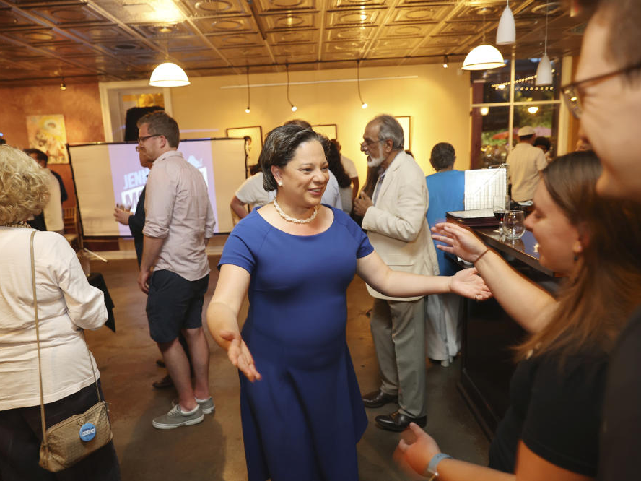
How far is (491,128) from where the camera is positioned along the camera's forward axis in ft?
28.1

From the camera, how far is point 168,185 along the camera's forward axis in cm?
263

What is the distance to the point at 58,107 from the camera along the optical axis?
8.50 m

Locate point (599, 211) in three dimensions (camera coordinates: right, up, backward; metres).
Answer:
(0.49, 0.05, -0.76)

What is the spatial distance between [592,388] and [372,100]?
333 inches

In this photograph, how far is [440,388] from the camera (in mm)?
3207

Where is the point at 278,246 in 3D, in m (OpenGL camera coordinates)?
(-0.15, -0.02, -1.53)

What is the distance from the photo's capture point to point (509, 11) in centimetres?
375

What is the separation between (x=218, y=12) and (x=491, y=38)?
4367mm

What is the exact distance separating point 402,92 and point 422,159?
1.37 m

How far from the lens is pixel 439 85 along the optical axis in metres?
8.46

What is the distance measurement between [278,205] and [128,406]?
7.68ft

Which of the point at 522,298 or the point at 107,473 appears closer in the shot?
the point at 522,298

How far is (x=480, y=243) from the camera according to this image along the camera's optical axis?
1.39m

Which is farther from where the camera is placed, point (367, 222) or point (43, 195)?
point (367, 222)

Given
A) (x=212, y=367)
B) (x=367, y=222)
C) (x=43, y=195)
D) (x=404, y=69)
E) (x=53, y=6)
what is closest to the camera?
(x=43, y=195)

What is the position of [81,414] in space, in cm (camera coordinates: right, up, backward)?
(-91, -67, -165)

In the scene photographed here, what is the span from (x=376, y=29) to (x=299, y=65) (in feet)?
8.30

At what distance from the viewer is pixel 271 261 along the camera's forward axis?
1.50 m

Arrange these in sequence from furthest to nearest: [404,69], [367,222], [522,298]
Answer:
[404,69] → [367,222] → [522,298]

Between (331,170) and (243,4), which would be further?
(243,4)

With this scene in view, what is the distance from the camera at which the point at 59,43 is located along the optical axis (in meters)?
5.99

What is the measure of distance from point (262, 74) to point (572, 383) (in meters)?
8.83
